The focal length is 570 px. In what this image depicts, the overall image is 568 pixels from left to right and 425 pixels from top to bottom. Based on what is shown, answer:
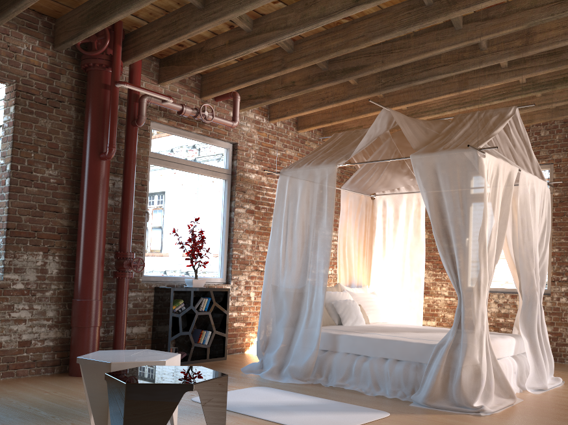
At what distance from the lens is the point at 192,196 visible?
6.98 metres

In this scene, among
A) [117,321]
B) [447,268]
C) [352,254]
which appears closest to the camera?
[447,268]

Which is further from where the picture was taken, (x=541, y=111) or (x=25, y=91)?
(x=541, y=111)

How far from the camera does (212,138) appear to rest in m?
7.27

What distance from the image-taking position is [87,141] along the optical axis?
570 centimetres

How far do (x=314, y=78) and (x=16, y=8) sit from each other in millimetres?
3013

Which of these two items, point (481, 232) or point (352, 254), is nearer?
point (481, 232)

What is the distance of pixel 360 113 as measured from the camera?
7.58 metres

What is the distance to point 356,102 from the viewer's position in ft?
25.1

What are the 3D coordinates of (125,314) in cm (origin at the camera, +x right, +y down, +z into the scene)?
(-158, 103, 586)

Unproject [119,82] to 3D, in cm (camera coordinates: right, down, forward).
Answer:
(-154, -122, 563)

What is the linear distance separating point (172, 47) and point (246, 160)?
1.79m

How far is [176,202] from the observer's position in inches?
268

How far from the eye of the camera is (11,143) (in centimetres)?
543

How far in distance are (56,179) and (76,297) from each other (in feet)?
3.76

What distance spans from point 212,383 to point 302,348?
8.84ft

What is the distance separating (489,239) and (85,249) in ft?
12.2

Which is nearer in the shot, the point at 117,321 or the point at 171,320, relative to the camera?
the point at 117,321

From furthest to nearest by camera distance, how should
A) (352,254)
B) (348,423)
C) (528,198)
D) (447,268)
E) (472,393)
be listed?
1. (352,254)
2. (528,198)
3. (447,268)
4. (472,393)
5. (348,423)

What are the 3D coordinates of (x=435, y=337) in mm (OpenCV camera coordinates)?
(1406, 1152, 5150)

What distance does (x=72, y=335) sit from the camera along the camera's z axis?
5517mm

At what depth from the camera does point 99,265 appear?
5.62 m

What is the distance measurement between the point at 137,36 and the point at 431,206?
3341 mm
